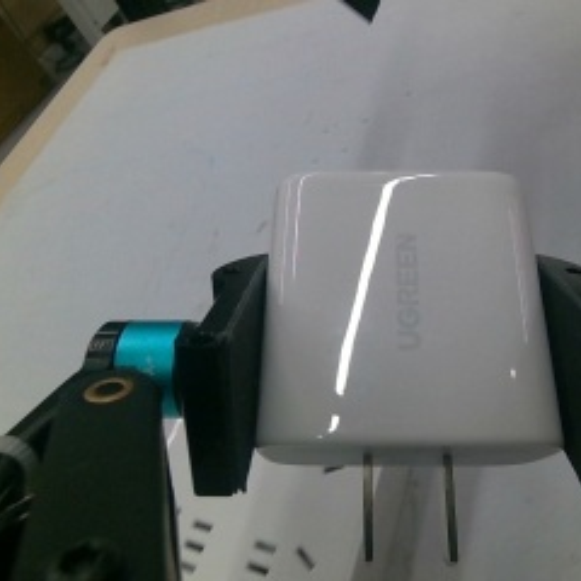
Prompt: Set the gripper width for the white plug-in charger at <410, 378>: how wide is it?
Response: approximately 4.9 cm

